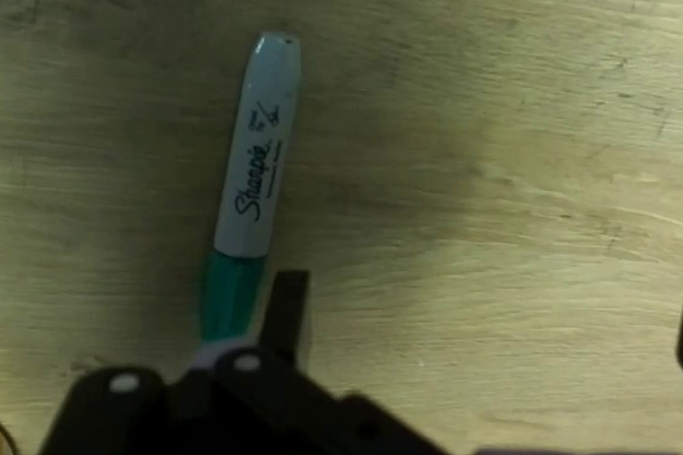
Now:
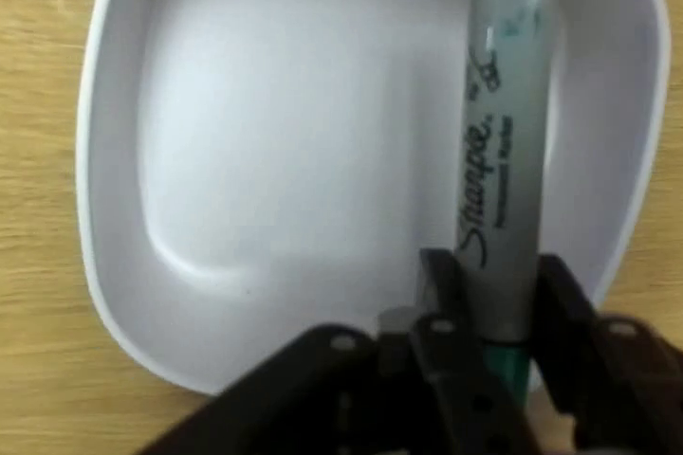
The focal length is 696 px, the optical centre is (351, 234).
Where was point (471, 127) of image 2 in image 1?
moved
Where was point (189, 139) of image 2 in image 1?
out of view
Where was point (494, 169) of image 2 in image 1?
moved
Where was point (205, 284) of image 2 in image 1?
out of view
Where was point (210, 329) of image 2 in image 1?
out of view
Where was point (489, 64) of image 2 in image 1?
moved
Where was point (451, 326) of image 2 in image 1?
on the gripper
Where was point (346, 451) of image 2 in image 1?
on the gripper
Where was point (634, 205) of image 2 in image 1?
out of view
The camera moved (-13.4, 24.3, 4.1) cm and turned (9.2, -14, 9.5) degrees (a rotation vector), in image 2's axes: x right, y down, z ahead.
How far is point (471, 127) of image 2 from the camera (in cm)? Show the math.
Same point in image 1: it moved, so can't triangulate
Estimated depth ≈ 14.7 cm
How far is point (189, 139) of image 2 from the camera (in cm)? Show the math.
Same point in image 1: out of view, so can't triangulate
Estimated depth ≈ 26.9 cm
